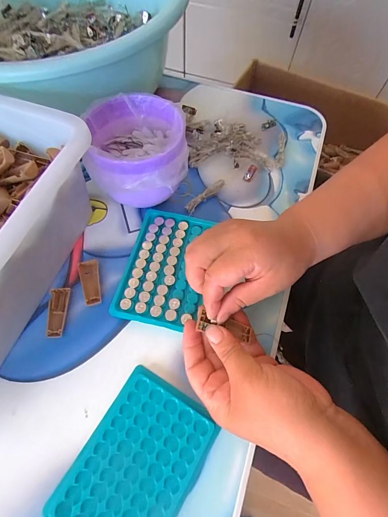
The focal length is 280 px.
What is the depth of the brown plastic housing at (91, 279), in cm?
30.3
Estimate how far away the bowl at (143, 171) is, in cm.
32.5
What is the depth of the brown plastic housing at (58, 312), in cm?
28.8
